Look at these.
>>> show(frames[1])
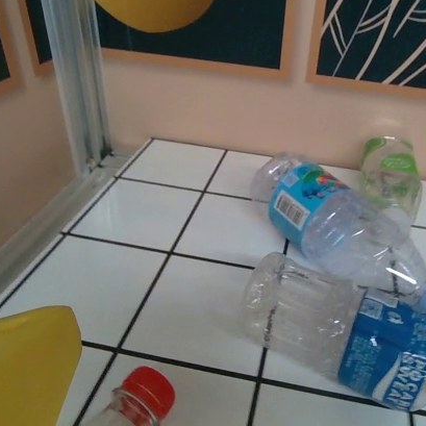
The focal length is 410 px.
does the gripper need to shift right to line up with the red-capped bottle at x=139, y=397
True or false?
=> False
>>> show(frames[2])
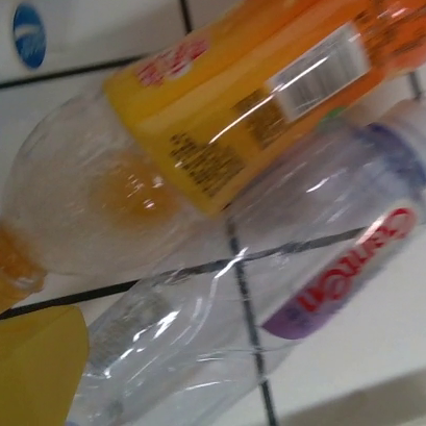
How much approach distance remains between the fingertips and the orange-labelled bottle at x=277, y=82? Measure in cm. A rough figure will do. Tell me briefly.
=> 6 centimeters more.
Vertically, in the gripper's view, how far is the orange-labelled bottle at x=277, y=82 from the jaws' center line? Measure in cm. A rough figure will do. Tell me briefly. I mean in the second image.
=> 4 centimeters up in the tool frame.
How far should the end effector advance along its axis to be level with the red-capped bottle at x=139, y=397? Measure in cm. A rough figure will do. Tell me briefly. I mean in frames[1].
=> Looks like 7 centimeters.
